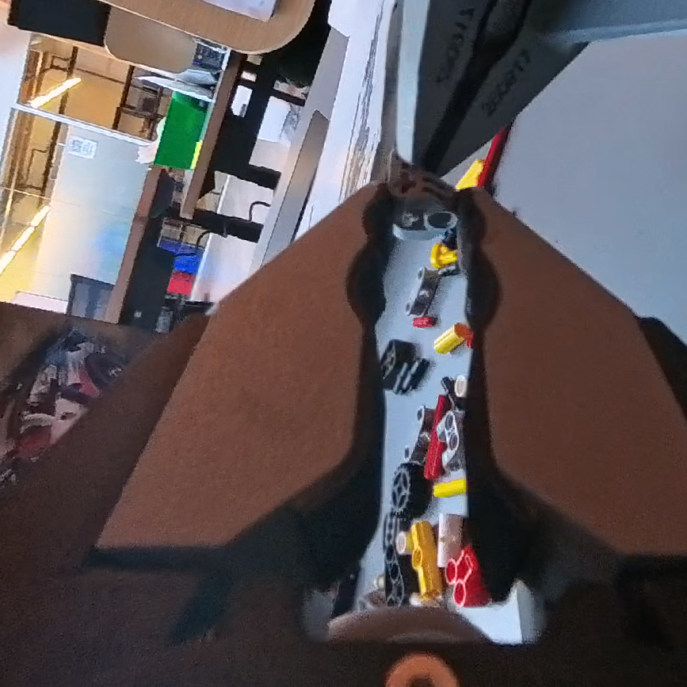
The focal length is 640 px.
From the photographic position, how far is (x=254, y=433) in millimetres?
81

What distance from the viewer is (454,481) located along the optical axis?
0.740ft

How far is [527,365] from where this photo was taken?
85mm

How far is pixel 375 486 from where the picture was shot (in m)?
0.080

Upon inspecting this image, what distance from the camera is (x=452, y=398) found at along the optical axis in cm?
23.7

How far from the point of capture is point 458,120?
13.0 cm
